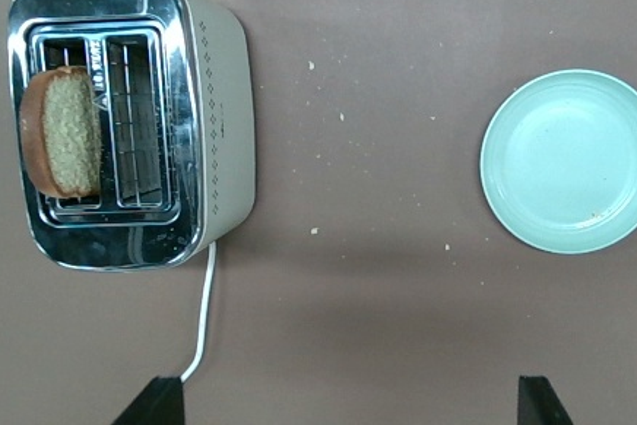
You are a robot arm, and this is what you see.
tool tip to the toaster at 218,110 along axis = 348 mm
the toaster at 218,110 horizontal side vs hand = left
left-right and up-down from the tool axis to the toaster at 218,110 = 142 mm to the left, then 89 mm up
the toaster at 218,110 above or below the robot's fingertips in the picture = above
